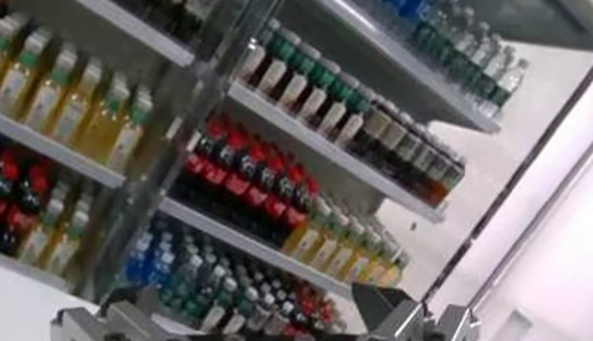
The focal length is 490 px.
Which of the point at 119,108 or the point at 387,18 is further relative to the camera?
the point at 387,18

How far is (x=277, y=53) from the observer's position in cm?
132.6

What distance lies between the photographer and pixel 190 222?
1306mm

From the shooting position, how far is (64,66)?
1.091 meters

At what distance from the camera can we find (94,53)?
1.354 m

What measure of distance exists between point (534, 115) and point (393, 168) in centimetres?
110.2

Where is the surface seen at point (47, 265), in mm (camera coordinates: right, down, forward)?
(-652, 249, 1195)

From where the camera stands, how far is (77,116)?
1129mm

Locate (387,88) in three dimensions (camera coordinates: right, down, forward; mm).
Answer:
(322, -295, 1824)

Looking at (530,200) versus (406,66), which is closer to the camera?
(406,66)

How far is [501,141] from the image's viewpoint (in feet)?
7.589

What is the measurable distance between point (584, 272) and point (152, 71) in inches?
103.89

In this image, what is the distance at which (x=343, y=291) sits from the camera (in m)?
1.558

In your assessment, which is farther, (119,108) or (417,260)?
(417,260)

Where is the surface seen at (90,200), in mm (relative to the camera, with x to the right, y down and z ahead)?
(-583, 85, 1308)

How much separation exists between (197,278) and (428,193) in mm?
809

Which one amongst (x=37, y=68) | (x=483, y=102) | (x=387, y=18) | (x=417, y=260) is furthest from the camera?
(x=417, y=260)

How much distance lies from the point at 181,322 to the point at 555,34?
1559 mm

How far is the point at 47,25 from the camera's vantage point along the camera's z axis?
128.6 cm

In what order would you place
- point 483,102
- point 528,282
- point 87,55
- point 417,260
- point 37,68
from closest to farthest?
point 37,68, point 87,55, point 483,102, point 417,260, point 528,282

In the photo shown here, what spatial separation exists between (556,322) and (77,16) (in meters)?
2.981

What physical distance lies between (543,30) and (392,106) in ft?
2.281

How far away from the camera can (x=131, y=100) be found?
1237 mm
